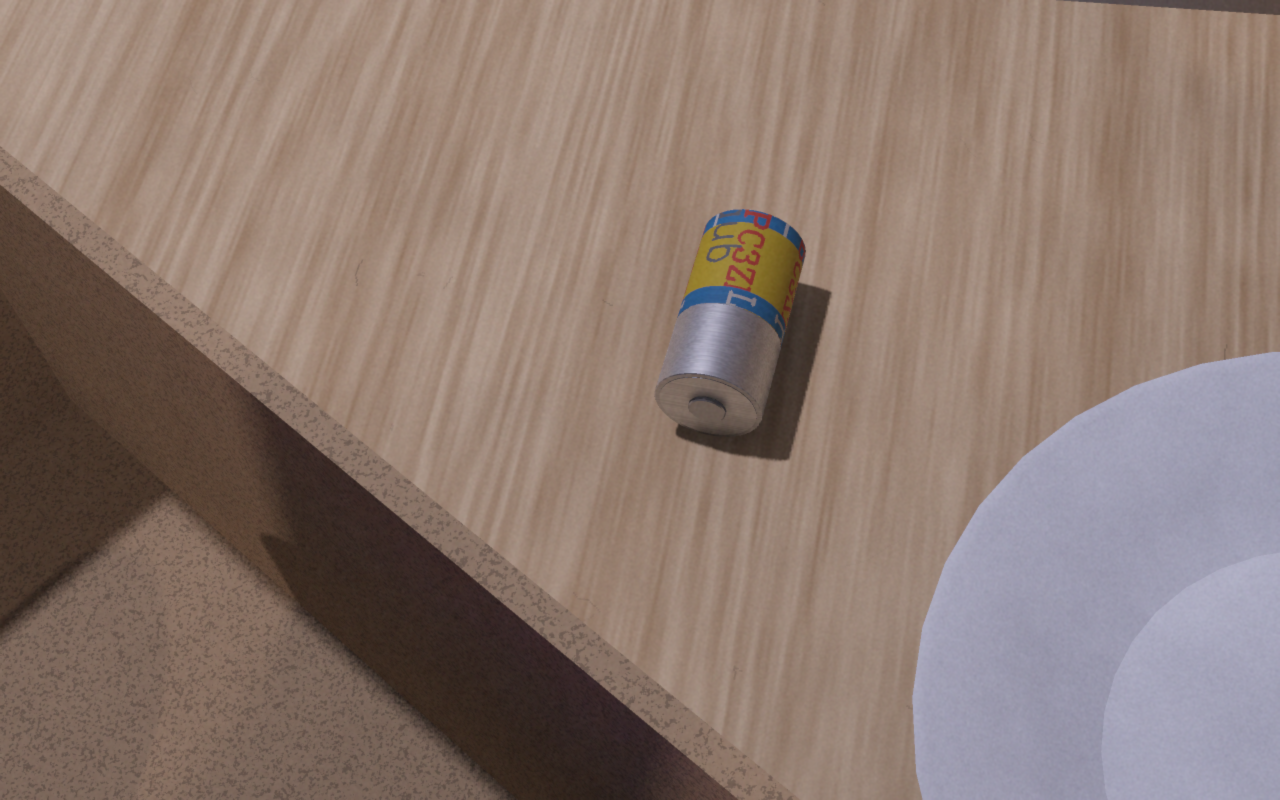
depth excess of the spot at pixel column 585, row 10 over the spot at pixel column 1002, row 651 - 139 mm.
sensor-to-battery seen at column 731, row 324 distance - 423 mm.
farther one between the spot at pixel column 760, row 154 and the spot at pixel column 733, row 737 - The spot at pixel column 760, row 154.
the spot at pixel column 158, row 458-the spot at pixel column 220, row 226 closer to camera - The spot at pixel column 158, row 458.
